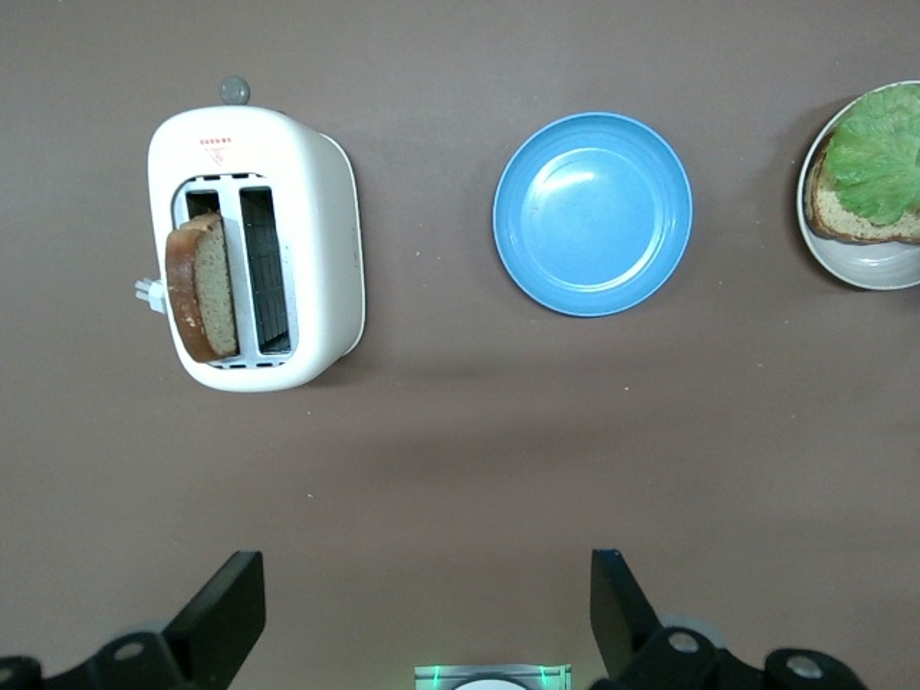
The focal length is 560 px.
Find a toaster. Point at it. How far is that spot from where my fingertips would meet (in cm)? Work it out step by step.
Where the fingertips would meet: at (429, 562), depth ≈ 16.4 cm
Toaster: at (245, 164), depth ≈ 41.2 cm
Ahead = object depth - fingertip depth = 41.2 - 16.4 = 24.8 cm
Right of the fingertips ≈ -15.3 cm
Down from the fingertips ≈ -20.1 cm
Straight-line distance = √(ahead² + right² + down²) = √(24.8² + (-15.3)² + (-20.1)²) = 35.4 cm
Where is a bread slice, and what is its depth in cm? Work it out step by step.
Pixel: (199, 288)
Edges: (190, 220), (209, 361)
Size in pixels = √((209 - 190)² + (361 - 220)²) = 142 px
True size ≈ 10.2 cm
Distance from the camera = focal length · true size / size in pixels = 560 · 10.2 / 142 = 40.2 cm
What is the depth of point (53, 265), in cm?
59.0
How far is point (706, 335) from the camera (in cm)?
59.7
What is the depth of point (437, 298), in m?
0.593
